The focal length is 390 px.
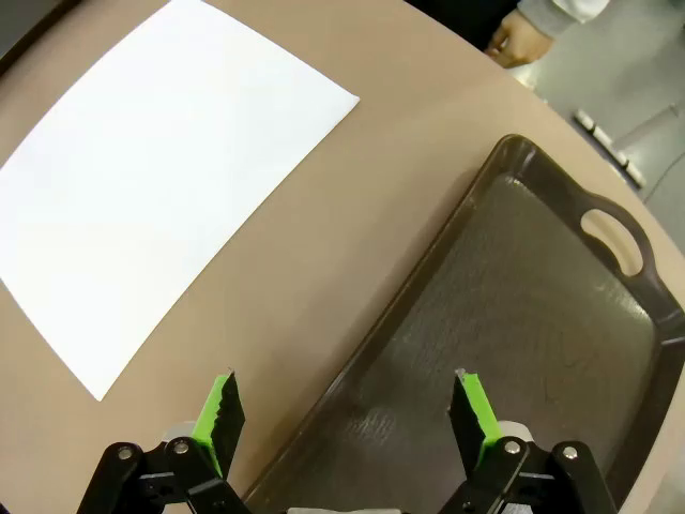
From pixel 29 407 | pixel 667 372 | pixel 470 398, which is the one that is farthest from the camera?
pixel 667 372

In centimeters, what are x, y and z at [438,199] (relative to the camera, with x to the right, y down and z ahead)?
(6.9, -5.1, 27.9)

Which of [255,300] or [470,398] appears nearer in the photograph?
[470,398]

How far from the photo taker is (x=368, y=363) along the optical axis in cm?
24.2

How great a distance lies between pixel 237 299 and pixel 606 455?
33.8 cm

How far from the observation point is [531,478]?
83 millimetres

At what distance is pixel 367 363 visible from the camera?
0.788 ft

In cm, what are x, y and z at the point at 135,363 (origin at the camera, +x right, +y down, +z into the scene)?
(-14.1, 6.4, 22.7)

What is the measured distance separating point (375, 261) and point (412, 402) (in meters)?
0.10

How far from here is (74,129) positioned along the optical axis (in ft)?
0.81

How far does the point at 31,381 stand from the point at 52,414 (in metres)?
0.03

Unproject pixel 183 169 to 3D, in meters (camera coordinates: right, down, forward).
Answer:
(-0.117, -0.071, 0.254)

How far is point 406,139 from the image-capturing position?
28.4 cm

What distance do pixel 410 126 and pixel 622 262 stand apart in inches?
9.14

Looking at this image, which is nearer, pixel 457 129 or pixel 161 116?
pixel 161 116

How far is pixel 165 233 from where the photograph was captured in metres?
0.24

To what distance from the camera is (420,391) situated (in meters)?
0.25

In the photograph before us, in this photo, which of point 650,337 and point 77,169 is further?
point 650,337

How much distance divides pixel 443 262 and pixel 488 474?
7.73 inches

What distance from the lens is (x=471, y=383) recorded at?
122 mm

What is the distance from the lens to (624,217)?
27.0cm

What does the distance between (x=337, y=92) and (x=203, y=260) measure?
0.16 m

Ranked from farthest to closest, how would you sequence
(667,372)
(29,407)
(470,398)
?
1. (667,372)
2. (29,407)
3. (470,398)
